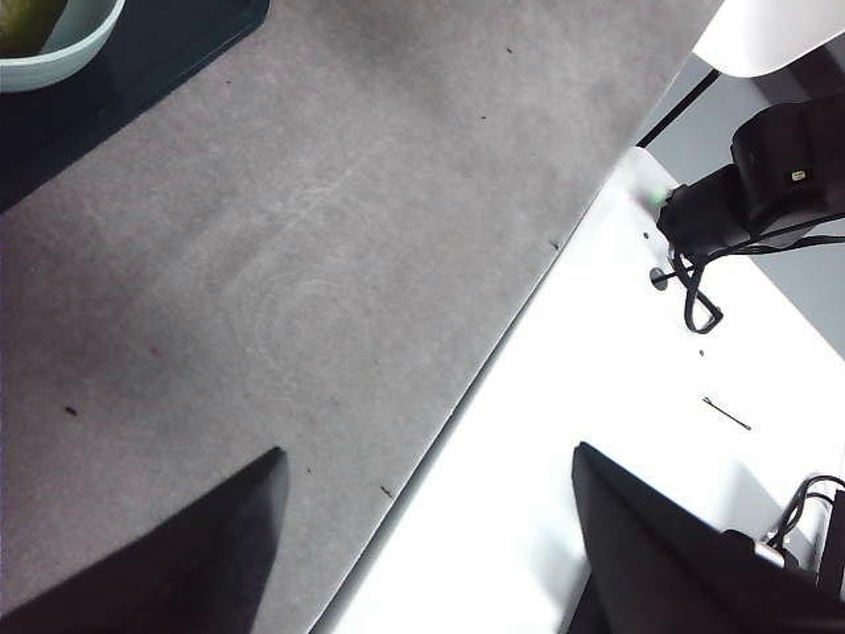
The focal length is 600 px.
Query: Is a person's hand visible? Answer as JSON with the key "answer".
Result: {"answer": "no"}
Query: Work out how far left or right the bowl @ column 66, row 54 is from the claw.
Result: left 0.158 metres
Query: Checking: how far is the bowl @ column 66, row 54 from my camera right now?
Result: roughly 0.258 metres
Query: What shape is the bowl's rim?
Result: Round and curved
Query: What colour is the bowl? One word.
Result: White
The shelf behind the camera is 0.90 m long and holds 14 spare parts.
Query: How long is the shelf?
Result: The shelf is 0.90 m long.
